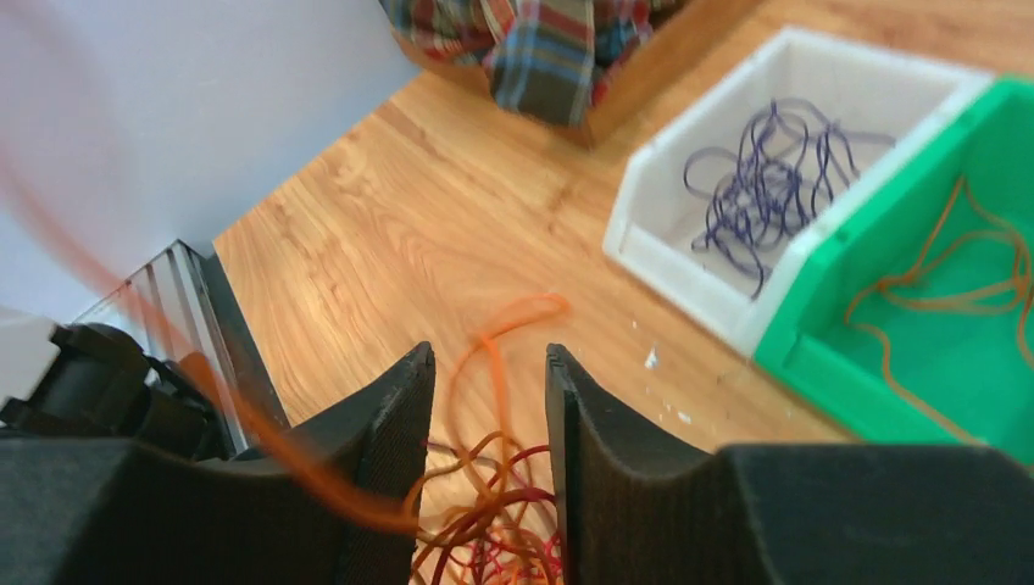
Out of the wooden tray and the white bin, closest to the camera is the white bin.
